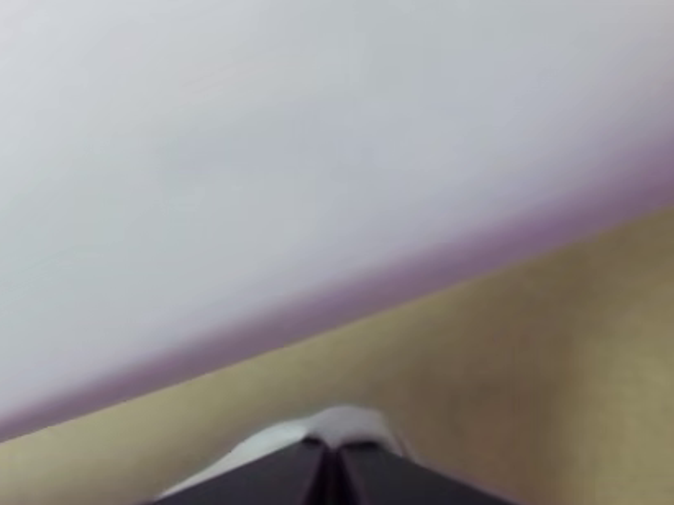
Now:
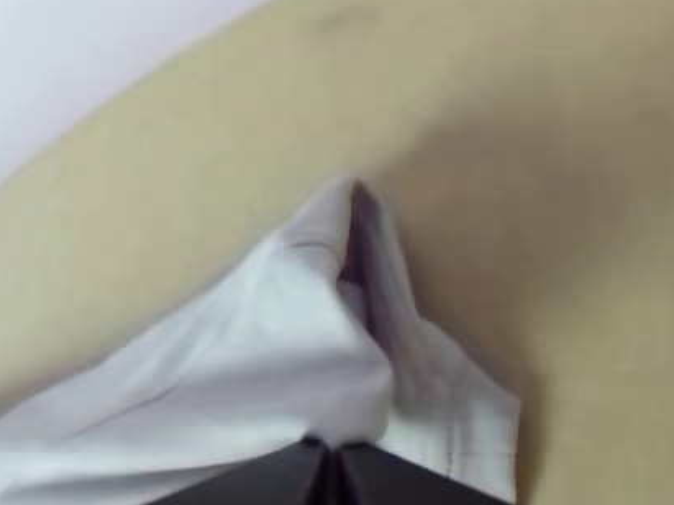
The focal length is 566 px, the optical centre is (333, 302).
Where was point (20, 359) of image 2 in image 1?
out of view
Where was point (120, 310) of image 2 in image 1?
out of view
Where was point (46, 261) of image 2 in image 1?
out of view
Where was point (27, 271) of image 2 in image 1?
out of view
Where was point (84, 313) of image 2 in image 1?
out of view
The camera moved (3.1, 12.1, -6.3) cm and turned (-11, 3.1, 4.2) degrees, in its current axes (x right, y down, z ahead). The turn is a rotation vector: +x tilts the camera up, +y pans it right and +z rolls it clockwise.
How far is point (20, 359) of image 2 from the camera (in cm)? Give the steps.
Match in image 1: out of view, so can't triangulate
Estimated depth ~ 27.3 cm
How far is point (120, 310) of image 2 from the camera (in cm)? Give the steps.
Match in image 1: out of view, so can't triangulate
Estimated depth ~ 24.5 cm
